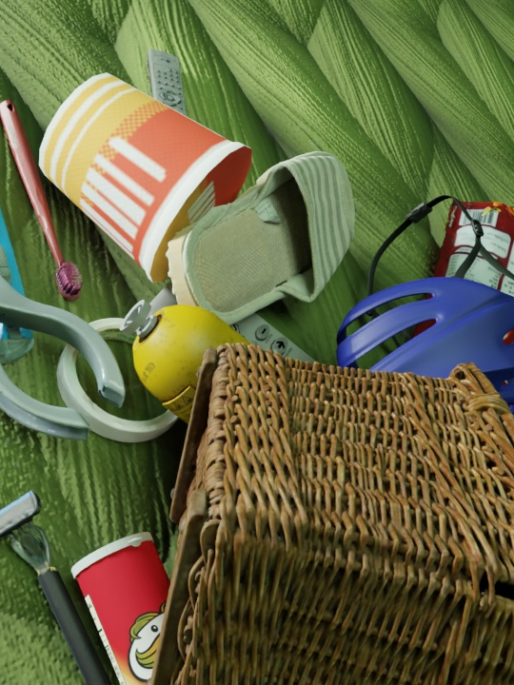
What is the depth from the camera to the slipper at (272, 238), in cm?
70.5
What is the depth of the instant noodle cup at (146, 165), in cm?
67.0
